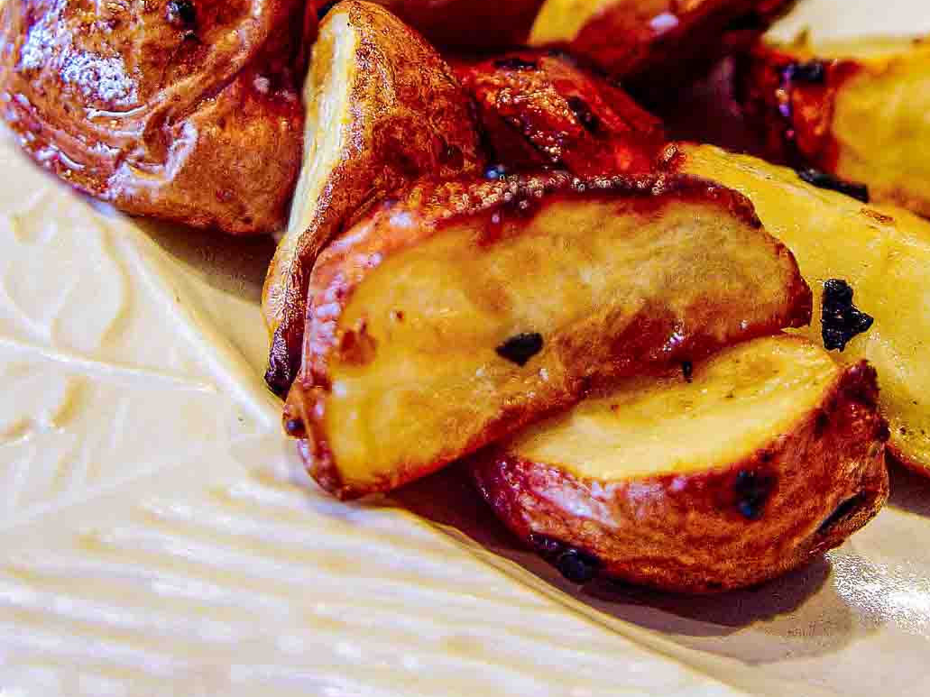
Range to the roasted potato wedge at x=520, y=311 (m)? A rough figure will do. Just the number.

0.17

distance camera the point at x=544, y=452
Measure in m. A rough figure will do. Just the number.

0.17

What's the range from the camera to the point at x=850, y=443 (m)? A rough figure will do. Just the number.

0.17

